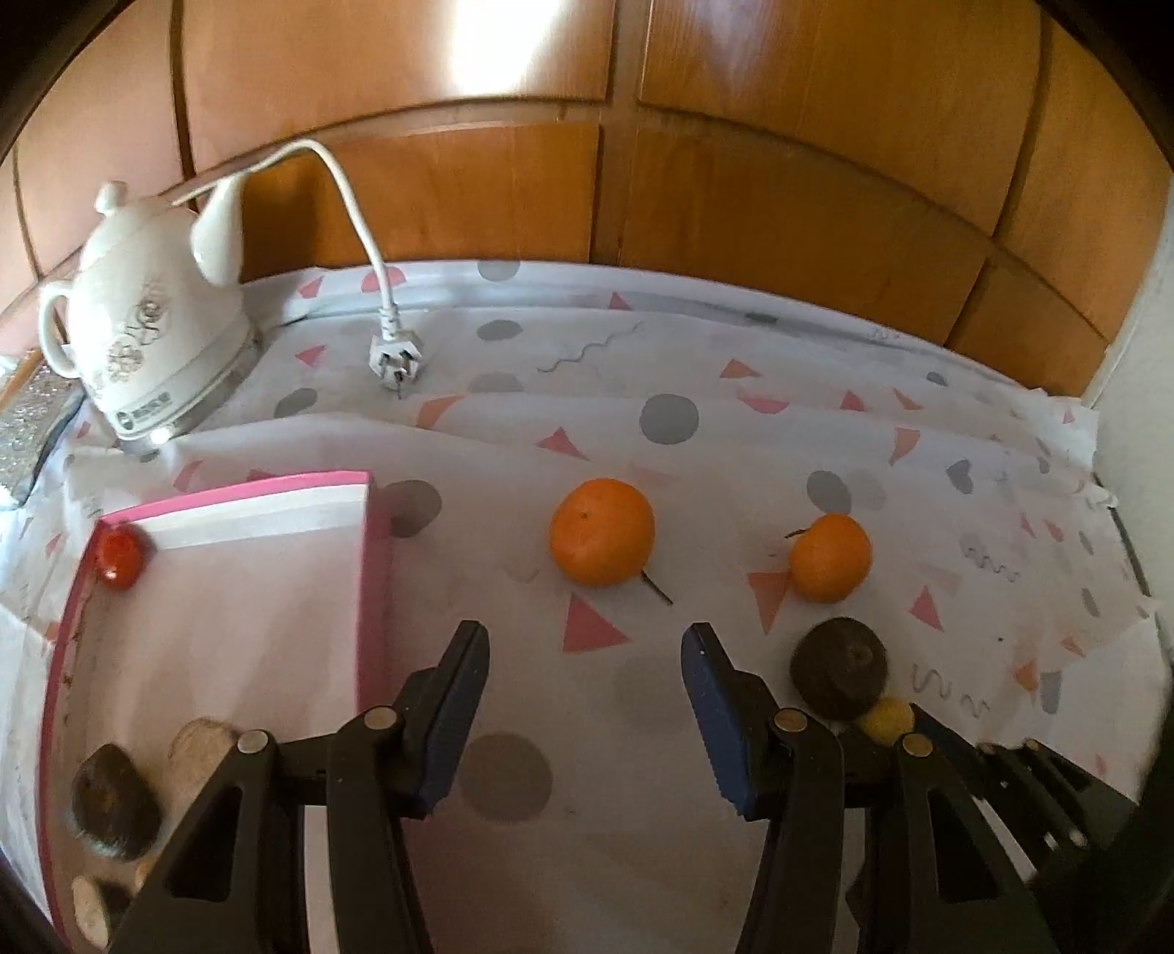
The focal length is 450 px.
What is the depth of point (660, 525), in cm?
19.7
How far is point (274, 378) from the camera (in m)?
0.25
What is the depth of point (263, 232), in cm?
25.9
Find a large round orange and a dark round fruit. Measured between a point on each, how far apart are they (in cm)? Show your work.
Large round orange: at (605, 528), depth: about 15.7 cm
Dark round fruit: at (841, 660), depth: about 14.3 cm
Offset in the image plane: about 10.2 cm
Depth offset = 15.7 - 14.3 = 1.4 cm
Straight-line distance = sqrt(offset in the image plane^2 + depth offset^2) = sqrt(10.2^2 + 1.4^2) = 10.3 cm
